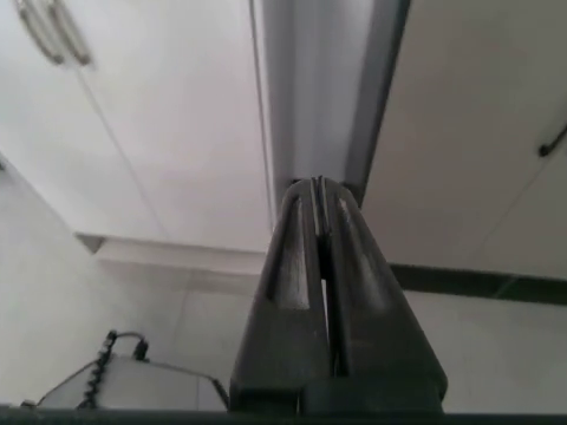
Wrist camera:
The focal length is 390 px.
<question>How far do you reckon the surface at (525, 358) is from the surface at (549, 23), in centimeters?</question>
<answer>Roughly 83.2 centimeters in a straight line.</answer>
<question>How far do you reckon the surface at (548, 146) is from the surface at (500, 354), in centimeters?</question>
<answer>Roughly 57.8 centimeters in a straight line.</answer>
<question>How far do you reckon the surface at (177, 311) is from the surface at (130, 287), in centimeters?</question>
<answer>Roughly 15.3 centimeters in a straight line.</answer>
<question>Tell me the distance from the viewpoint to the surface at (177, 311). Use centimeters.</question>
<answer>Roughly 103.8 centimeters.</answer>
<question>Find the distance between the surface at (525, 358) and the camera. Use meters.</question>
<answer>I'd say 0.962 meters.</answer>
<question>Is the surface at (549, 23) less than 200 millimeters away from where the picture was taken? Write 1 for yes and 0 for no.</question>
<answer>0</answer>
